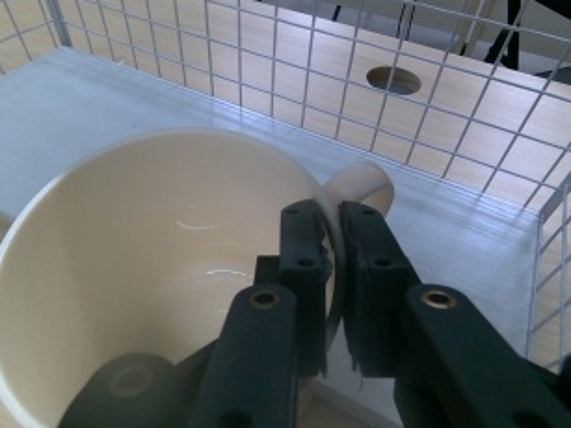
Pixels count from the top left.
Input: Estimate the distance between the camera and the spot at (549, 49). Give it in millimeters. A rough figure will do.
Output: ~1470 millimeters
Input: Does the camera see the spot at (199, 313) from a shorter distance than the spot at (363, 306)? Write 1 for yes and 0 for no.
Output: 0
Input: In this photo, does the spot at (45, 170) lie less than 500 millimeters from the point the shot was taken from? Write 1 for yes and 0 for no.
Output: 1
